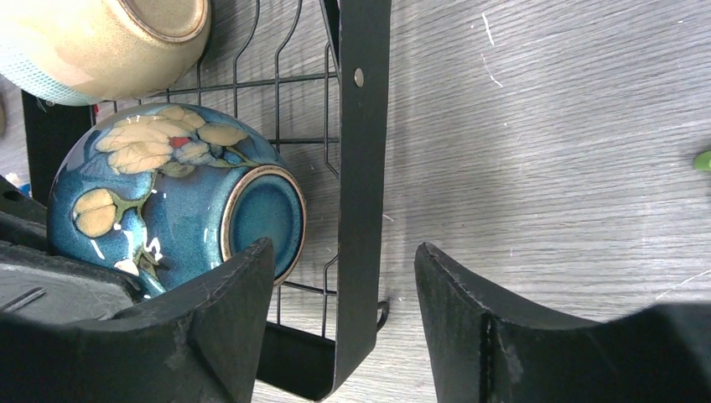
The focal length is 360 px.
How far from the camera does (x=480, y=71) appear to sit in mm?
186

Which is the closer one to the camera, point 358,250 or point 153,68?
point 358,250

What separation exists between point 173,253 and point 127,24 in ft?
0.420

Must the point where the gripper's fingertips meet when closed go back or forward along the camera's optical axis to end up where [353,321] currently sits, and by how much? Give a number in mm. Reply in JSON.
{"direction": "forward", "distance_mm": 27}

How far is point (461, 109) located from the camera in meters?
0.192

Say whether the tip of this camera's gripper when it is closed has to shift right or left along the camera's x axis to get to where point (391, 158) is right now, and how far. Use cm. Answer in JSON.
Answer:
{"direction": "right", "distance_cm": 2.7}

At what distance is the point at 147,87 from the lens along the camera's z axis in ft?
0.729

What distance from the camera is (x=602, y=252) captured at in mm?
169

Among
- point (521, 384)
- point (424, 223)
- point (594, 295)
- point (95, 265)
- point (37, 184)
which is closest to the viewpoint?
point (521, 384)

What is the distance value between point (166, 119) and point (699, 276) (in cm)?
24.2

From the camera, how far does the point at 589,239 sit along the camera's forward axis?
0.171 metres

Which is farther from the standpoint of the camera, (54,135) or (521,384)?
(54,135)

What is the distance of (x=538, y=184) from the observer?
17.9 cm

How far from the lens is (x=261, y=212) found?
16.9 cm

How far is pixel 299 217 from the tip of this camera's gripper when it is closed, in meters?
0.054

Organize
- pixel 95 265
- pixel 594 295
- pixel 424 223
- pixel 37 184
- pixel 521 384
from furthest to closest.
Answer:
pixel 37 184, pixel 424 223, pixel 594 295, pixel 95 265, pixel 521 384

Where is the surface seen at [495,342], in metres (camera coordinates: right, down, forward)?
(0.028, 0.027, 0.070)

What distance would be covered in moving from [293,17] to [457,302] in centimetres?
21.1

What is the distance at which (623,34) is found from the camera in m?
0.156

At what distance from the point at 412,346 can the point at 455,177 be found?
10.7cm

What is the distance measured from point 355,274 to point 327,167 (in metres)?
0.088

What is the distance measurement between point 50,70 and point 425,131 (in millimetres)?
210

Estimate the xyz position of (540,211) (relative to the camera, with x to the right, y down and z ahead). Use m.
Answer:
(0.094, 0.003, 0.180)

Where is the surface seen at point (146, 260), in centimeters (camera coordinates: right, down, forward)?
(-8.0, 2.1, 14.1)

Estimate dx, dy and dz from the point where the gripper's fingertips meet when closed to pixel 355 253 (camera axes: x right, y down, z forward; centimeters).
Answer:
(0.5, 0.4, 2.1)

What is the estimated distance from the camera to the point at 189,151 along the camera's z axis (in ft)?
0.501

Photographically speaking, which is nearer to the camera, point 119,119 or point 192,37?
point 119,119
